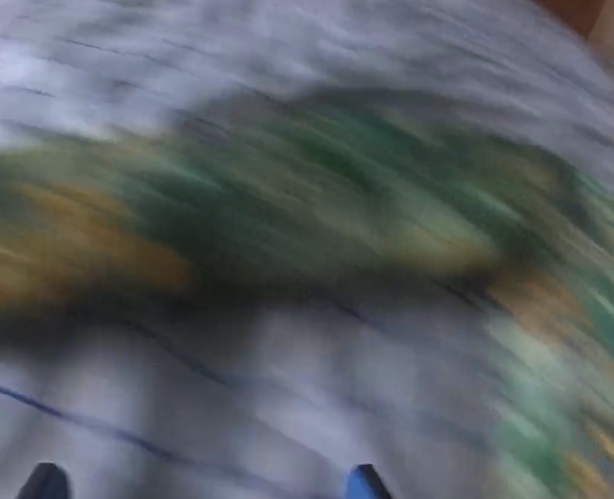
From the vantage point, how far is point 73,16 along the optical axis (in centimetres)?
47.2

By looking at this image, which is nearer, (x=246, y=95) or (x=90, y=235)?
(x=90, y=235)

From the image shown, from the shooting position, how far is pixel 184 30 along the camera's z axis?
48.3cm

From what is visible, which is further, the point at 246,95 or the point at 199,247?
the point at 246,95

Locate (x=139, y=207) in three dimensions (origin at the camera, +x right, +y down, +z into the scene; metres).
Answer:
(-0.087, -0.024, 0.231)

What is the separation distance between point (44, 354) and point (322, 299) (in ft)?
0.488

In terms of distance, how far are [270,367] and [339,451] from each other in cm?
5.2

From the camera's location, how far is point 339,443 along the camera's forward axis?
197 mm

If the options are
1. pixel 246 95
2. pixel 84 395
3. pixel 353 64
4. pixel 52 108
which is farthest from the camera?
pixel 353 64

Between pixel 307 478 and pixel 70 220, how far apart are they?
173mm

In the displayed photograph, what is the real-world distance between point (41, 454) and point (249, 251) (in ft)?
0.481

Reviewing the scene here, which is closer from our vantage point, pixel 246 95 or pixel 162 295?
pixel 162 295

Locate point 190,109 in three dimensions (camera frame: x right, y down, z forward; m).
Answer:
(-0.089, -0.118, 0.358)

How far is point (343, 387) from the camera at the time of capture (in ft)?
0.716

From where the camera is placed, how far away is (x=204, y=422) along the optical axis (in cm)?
18.6

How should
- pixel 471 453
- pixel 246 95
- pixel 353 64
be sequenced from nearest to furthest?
pixel 471 453 → pixel 246 95 → pixel 353 64

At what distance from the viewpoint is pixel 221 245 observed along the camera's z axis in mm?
241

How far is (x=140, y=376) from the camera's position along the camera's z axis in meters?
0.193

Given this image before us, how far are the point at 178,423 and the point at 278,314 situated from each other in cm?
8.0

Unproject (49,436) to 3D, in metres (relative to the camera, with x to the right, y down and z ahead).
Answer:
(-0.107, 0.076, 0.158)

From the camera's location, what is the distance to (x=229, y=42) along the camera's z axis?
1.572 ft

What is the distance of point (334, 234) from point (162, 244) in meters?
0.096

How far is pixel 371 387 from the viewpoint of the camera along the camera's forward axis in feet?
0.732
